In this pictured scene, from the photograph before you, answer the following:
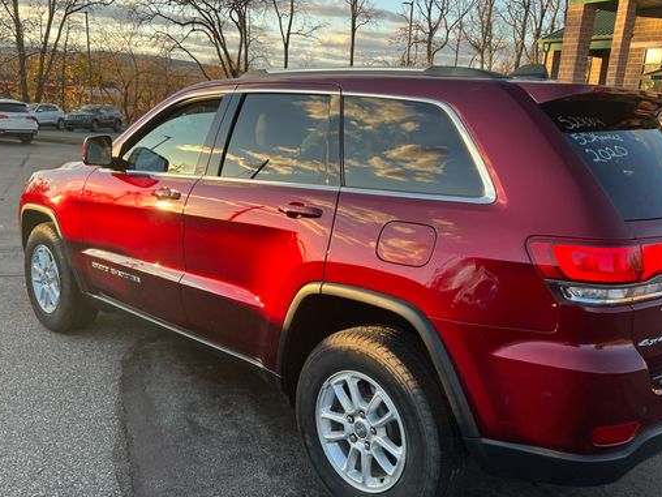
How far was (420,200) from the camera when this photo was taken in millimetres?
2309

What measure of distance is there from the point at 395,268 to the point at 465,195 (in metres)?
0.37

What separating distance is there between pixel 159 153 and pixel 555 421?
8.89 ft

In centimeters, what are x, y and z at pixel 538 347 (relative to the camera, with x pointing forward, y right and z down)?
(198, 68, 32)

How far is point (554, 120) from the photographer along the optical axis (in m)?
2.17

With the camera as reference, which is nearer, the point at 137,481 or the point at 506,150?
the point at 506,150

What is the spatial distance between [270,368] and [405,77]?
147cm

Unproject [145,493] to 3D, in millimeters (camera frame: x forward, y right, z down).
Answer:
(2724, -805, 1065)

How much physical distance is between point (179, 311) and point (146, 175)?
2.79ft

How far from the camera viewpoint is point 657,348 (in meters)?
2.05

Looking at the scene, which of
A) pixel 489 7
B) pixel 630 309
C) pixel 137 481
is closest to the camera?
pixel 630 309

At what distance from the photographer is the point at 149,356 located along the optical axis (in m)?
4.23

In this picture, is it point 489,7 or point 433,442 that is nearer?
point 433,442

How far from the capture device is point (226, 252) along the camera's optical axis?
10.0 feet

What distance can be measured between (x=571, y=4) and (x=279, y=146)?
20.8 m

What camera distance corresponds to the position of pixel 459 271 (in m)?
2.12

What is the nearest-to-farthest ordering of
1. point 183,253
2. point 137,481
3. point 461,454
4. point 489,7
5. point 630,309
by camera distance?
point 630,309
point 461,454
point 137,481
point 183,253
point 489,7

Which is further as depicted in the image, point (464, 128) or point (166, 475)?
point (166, 475)

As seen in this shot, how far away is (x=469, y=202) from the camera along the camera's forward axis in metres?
2.17

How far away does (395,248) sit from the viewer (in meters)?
2.30

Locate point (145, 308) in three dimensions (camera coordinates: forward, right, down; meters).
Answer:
(3.72, -1.10, 0.36)

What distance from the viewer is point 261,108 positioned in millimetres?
3140

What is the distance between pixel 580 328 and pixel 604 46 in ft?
84.2
